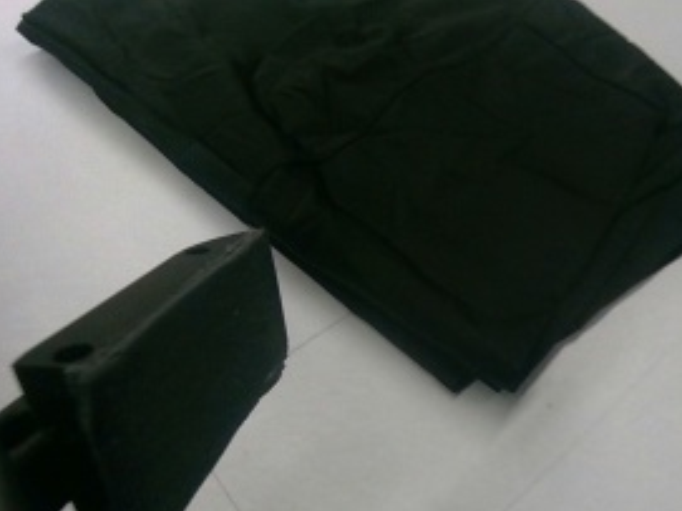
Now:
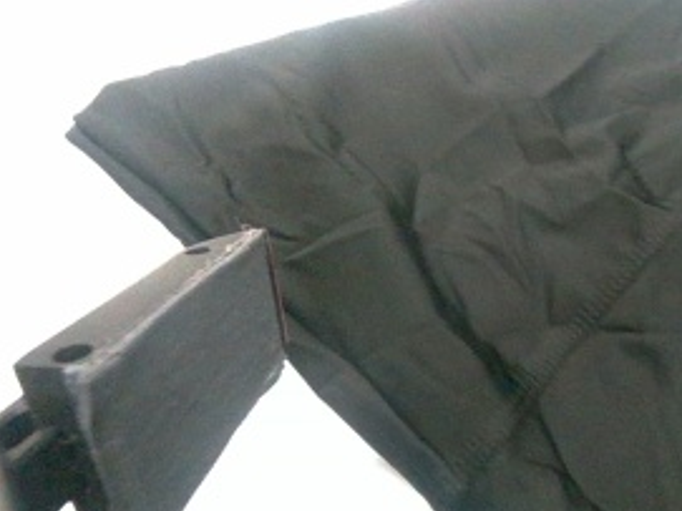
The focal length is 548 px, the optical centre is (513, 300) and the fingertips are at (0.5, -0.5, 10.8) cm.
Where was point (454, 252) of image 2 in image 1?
[278, 92]
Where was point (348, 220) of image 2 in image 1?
[204, 66]
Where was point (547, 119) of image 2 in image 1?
[350, 19]
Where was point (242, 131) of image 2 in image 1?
[137, 22]
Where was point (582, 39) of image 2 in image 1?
out of view
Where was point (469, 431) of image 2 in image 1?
[271, 175]
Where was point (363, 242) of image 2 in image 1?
[212, 78]
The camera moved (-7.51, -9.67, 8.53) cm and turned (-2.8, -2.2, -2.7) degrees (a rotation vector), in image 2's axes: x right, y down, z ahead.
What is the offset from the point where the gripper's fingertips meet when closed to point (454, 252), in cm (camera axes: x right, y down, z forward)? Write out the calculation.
In image 1: (278, 92)
Lens distortion: small
Without the rotation = (278, 92) rotated by (2.8, 2.2, 2.7) degrees = (309, 54)
Shift in y = 54 − 252 = -198 px
Pixels from centre = 54 − 300 = -246 px
Depth = (focal length × move down − pixels from centre × move ahead) ÷ shift = (548 × (-9.67) − (-246) × 8.53) ÷ (-198) = (-5299.16 − (-2098.38)) ÷ (-198) = -3200.78 ÷ (-198) = 16.2 cm
Right of the camera = (x − centre x) × depth ÷ focal length = (454 − 513) × 16.2 ÷ 548 = -1.7 cm
Down from the camera = (y − centre y) × depth ÷ focal length = (252 − 300) × 16.2 ÷ 548 = -1.4 cm
From the fingertips = (right, down, depth) − fingertips = (-1.7, -1.4, 16.2) − (0.5, -0.5, 10.8) = (-2.2, -0.9, 5.4) cm
If I closed now, would that point be between the fingertips? no
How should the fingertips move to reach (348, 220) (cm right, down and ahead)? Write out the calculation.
In image 1: (204, 66)
Lens distortion: small
Without the rotation = (204, 66) rotated by (2.8, 2.2, 2.7) degrees = (236, 25)
Shift in y = 25 − 220 = -195 px
Pixels from centre = 25 − 300 = -275 px
Depth = (focal length × move down − pixels from centre × move ahead) ÷ shift = (548 × (-9.67) − (-275) × 8.53) ÷ (-195) = (-5299.16 − (-2345.75)) ÷ (-195) = -2953.41 ÷ (-195) = 15.1 cm
Right of the camera = (x − centre x) × depth ÷ focal length = (348 − 513) × 15.1 ÷ 548 = -4.5 cm
Down from the camera = (y − centre y) × depth ÷ focal length = (220 − 300) × 15.1 ÷ 548 = -2.2 cm
From the fingertips = (right, down, depth) − fingertips = (-4.5, -2.2, 15.1) − (0.5, -0.5, 10.8) = (-5.0, -1.7, 4.3) cm
If I closed now, would that point be between the fingertips? no
